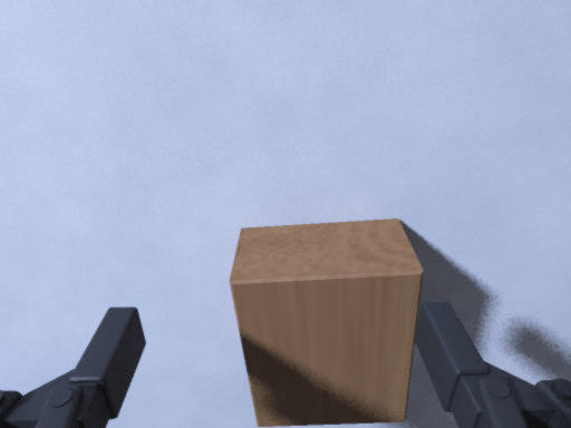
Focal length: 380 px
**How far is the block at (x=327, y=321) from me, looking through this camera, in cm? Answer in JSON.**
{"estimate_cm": 13.0}

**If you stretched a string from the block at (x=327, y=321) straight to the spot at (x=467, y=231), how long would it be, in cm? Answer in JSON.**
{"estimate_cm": 7.0}

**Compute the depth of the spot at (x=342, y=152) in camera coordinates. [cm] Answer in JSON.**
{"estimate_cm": 13.7}

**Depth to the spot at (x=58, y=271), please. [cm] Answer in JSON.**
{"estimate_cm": 16.5}

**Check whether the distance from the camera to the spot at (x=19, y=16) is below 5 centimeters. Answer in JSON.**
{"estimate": false}

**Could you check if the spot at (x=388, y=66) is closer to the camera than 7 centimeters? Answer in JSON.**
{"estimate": false}

